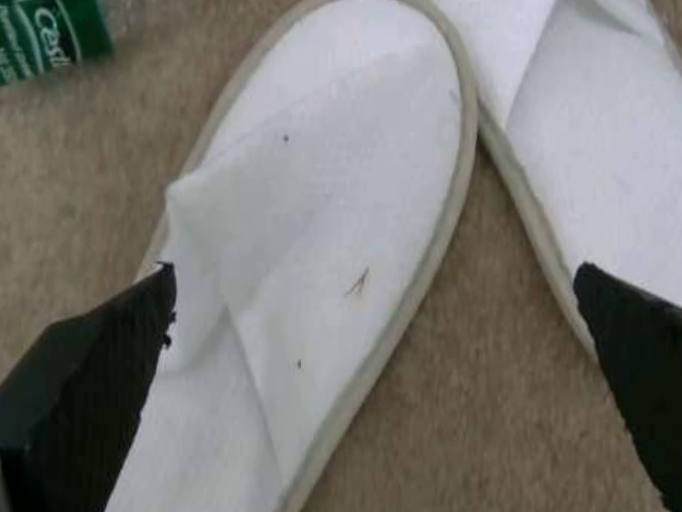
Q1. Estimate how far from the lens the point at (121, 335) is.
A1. roughly 9.3 cm

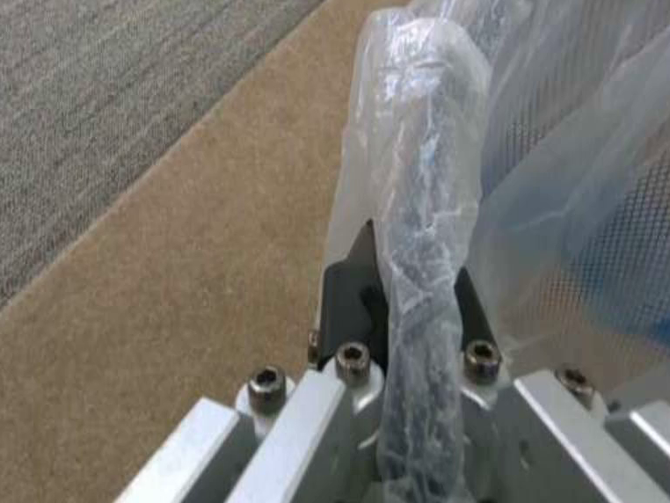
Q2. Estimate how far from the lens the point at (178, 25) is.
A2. roughly 60.2 cm

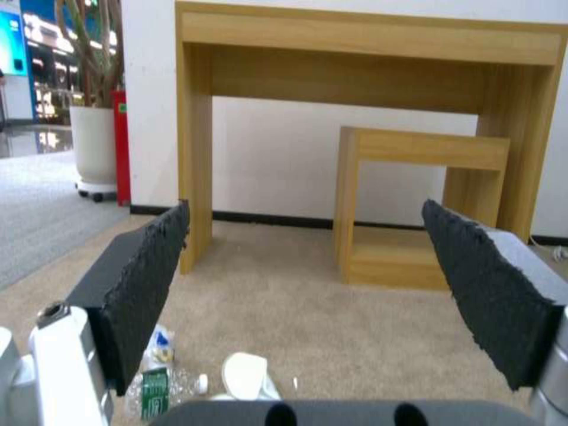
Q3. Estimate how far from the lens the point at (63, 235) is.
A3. roughly 137.8 cm

